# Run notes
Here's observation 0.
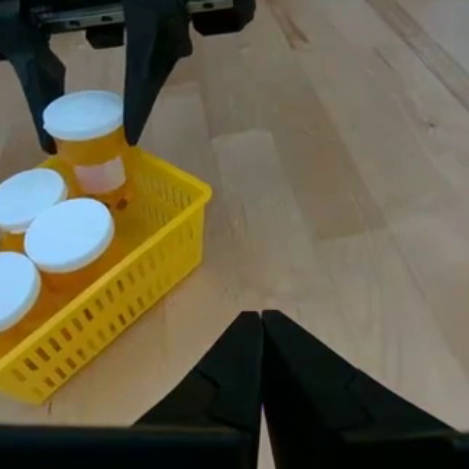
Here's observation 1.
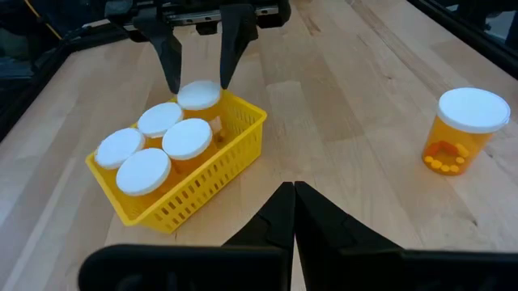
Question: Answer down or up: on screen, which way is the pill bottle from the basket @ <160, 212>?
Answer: Up.

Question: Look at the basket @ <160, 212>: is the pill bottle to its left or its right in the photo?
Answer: Right.

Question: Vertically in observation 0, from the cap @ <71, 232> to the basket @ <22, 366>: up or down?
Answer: Down.

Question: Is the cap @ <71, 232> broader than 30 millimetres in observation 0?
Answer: Yes.

